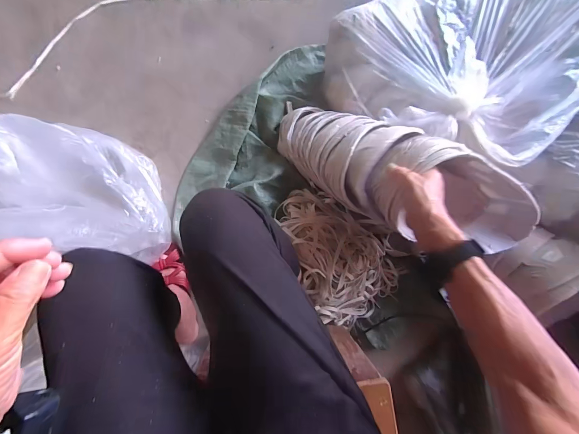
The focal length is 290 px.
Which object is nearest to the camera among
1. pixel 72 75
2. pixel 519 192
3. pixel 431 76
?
pixel 519 192

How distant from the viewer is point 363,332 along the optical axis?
686 millimetres

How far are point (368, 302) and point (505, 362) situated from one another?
1.469ft

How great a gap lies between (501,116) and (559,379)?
41.4 cm

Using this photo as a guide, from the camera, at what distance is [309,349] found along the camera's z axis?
28.6cm

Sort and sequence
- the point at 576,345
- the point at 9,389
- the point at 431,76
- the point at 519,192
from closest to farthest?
the point at 9,389 → the point at 519,192 → the point at 431,76 → the point at 576,345

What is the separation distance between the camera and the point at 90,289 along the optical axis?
28.2 centimetres

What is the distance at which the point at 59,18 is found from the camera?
0.720 metres

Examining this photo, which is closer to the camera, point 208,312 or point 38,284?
point 38,284

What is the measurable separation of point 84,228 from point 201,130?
0.358 meters

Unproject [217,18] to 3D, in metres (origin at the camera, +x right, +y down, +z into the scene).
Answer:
(-0.178, -0.492, 0.714)

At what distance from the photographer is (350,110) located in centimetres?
62.4

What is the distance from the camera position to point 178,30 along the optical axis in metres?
0.701

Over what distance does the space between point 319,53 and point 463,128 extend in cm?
43.0

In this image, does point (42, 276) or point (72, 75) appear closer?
point (42, 276)

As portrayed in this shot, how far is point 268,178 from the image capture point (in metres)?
0.617

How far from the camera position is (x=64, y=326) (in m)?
0.264

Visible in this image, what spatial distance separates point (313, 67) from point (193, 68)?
0.981ft

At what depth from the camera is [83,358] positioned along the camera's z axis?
26.1 cm

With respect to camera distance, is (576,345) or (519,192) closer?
(519,192)

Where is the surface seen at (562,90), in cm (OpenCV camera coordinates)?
(41.9, -19.4, 44.3)

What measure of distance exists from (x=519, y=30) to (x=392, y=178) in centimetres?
33.2

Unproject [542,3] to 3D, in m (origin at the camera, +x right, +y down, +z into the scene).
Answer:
(0.403, -0.339, 0.463)
